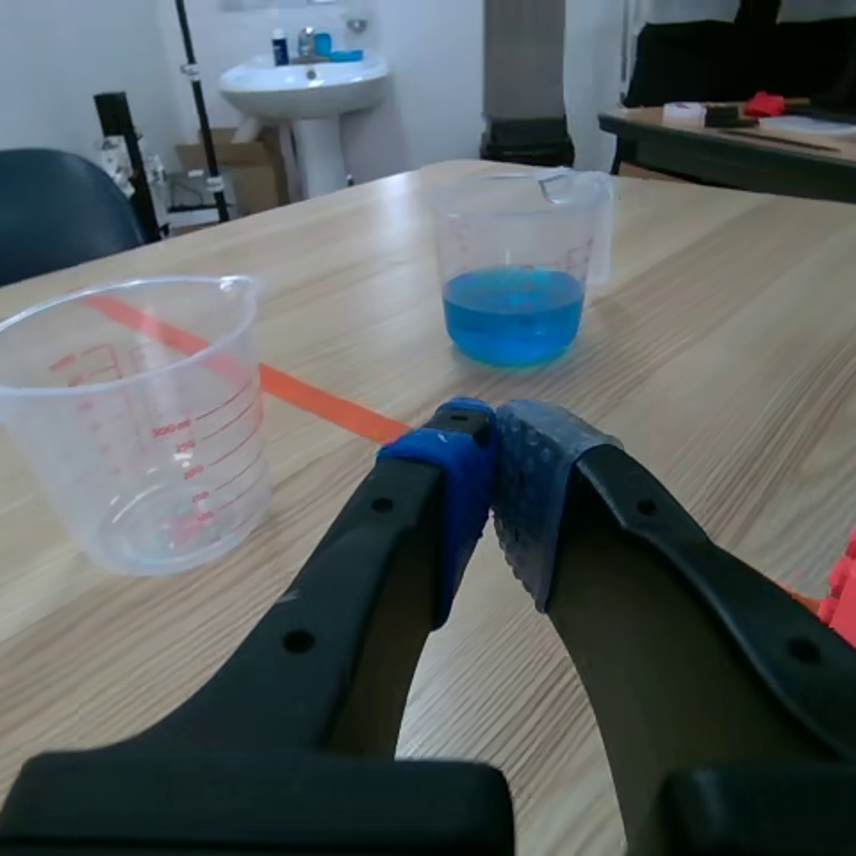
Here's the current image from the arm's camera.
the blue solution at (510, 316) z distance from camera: 37 centimeters
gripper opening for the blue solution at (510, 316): 7 centimeters
